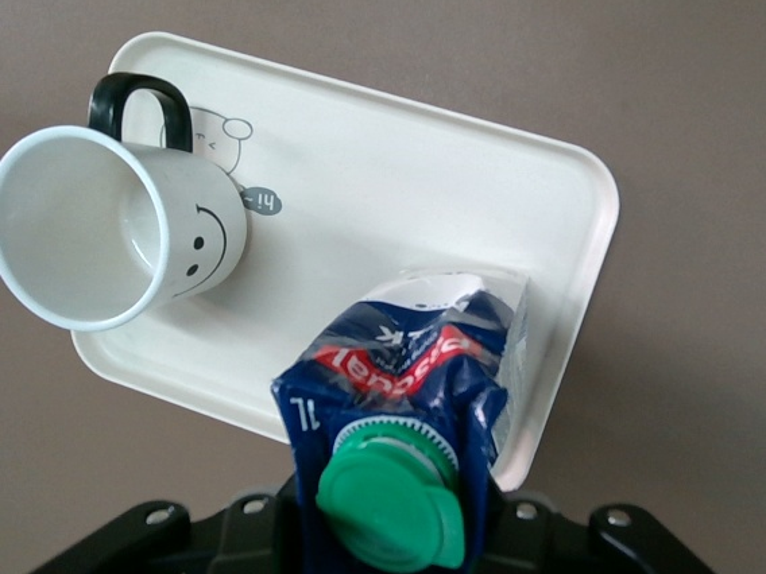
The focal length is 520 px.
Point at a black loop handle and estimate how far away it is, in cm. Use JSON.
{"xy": [115, 86], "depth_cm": 25.1}
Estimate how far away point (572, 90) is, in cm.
28.5
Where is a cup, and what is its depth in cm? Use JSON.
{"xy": [118, 228], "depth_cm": 30.9}
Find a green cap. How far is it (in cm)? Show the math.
Location: (387, 500)
Opposite edges: (317, 504), (454, 488)
Apparent span = √((454 - 317)² + (504 - 488)²) = 138 px
Actual span ≈ 3.1 cm
Distance = focal length × actual span / apparent span = 520 × 3.1 / 138 = 11.7 cm
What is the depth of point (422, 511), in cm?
10.8
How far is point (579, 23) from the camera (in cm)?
28.0
